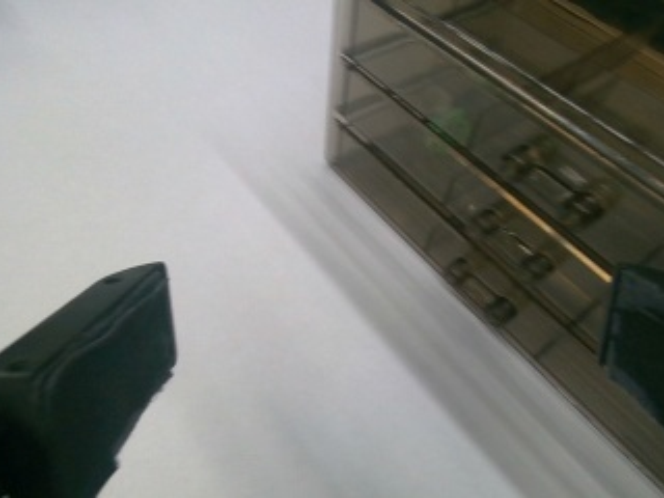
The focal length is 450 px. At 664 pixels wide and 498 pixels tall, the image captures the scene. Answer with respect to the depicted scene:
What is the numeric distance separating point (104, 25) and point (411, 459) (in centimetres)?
35.2

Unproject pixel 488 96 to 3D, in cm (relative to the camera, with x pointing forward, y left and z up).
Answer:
(15.1, -5.4, 5.2)

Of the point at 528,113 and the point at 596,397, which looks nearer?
the point at 528,113

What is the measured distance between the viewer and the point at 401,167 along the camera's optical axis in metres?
0.207

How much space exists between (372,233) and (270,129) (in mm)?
96

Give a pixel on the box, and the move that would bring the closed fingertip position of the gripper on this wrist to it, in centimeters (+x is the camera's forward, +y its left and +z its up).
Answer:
(571, 156), offset (2.4, -6.1, 3.5)

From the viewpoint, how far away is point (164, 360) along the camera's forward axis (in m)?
0.087

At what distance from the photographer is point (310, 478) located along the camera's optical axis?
167 millimetres

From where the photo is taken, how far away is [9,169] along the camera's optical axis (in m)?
0.249

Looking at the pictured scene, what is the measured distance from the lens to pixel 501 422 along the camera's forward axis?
0.590 feet

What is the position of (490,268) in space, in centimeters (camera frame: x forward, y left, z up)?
(18.8, -6.7, -0.8)

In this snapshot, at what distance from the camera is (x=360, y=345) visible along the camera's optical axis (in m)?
0.197

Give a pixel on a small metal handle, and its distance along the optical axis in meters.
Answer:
[582, 206], 0.134 meters

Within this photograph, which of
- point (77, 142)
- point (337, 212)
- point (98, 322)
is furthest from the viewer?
point (77, 142)

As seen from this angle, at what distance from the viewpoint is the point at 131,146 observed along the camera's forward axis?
26.3cm

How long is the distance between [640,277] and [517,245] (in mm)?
93

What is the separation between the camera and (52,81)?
293 millimetres

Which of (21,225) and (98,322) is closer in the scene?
(98,322)

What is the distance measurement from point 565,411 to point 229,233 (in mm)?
173
